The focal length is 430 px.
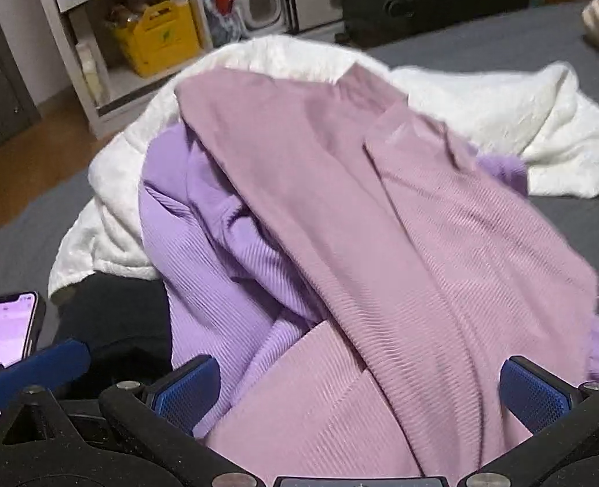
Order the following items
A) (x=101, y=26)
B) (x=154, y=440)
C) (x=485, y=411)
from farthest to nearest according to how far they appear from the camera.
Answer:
1. (x=101, y=26)
2. (x=485, y=411)
3. (x=154, y=440)

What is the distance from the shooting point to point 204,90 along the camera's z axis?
0.26 metres

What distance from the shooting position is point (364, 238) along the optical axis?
0.19m

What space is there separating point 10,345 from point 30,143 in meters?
1.87

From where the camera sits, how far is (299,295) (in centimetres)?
16.8

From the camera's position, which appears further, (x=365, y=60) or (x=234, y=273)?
(x=365, y=60)

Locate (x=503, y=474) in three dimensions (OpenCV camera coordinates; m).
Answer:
(0.031, 0.037, 0.055)

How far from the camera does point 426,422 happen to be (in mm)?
140

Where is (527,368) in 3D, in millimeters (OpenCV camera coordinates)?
(63, 35, 105)

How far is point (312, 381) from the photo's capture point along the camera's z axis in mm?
149

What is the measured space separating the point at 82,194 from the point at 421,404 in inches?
14.90

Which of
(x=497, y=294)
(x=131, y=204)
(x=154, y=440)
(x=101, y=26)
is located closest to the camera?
(x=154, y=440)

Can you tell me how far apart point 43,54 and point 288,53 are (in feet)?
6.25

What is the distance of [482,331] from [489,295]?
1.8 cm

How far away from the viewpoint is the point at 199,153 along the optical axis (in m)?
0.22

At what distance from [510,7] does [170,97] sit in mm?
1632

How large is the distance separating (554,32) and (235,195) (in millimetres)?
569

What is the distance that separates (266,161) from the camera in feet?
0.68

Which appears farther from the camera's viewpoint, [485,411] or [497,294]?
[497,294]

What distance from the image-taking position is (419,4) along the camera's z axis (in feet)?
4.04

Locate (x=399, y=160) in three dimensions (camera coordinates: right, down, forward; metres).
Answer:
(0.056, -0.047, 0.236)

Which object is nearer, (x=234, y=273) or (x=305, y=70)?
(x=234, y=273)

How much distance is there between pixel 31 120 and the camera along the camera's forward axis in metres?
1.78
